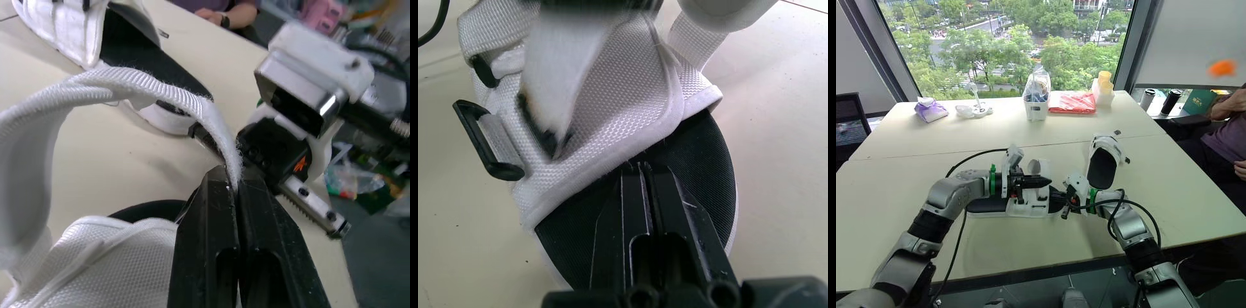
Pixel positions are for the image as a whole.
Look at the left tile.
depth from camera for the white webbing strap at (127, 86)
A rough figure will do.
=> Approx. 7 cm
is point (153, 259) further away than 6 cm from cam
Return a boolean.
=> True
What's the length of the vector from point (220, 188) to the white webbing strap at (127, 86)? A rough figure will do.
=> Approx. 4 cm
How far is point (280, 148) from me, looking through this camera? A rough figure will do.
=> Approx. 15 cm
